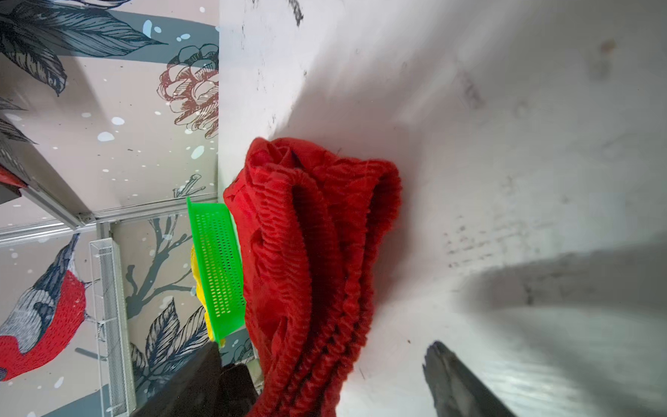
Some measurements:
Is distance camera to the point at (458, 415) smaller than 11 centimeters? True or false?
true
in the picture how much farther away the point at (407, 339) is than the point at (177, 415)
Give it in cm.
The point at (407, 339) is 7.6 centimeters farther back.
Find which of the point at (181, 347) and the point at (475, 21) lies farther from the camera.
The point at (181, 347) is the farther one.
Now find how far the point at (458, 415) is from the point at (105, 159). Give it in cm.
Around 84.2 centimeters, point to point.
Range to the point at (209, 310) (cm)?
Depth: 57.4 centimeters.
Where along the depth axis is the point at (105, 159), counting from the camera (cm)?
Depth: 62.0 centimeters.
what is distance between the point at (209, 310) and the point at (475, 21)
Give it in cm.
roughly 65.5 centimeters
